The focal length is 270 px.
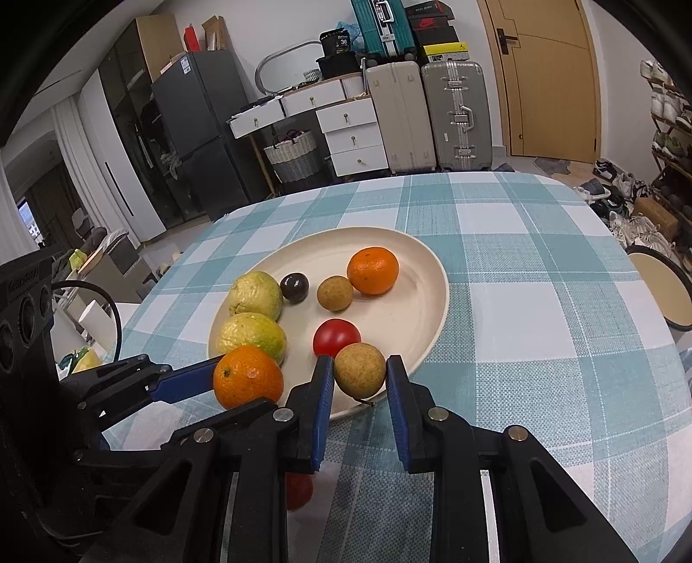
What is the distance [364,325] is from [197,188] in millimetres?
2224

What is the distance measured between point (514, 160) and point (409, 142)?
960 mm

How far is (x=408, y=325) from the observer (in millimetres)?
185

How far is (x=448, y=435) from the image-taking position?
0.069 meters

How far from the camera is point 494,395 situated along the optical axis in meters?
0.135

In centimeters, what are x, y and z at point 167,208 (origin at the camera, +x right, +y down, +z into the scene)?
(-193.5, -91.5, 205.1)

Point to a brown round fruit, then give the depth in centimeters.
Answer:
(360, 370), 11.2 centimeters

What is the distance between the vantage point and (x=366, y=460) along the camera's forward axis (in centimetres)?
12.9

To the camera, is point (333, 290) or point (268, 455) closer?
point (268, 455)

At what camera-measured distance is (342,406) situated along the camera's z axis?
14.9cm

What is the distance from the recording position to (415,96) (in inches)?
47.66

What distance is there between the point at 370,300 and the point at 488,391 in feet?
0.376

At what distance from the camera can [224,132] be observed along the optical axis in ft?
4.563

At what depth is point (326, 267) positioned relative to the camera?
255mm

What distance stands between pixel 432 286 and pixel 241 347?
0.138 m

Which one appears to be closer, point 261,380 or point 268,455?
point 268,455

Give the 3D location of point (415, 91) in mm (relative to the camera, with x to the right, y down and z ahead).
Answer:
(336, -1232, 1187)

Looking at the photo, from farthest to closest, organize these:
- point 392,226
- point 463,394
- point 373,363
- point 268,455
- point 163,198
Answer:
1. point 163,198
2. point 392,226
3. point 463,394
4. point 373,363
5. point 268,455
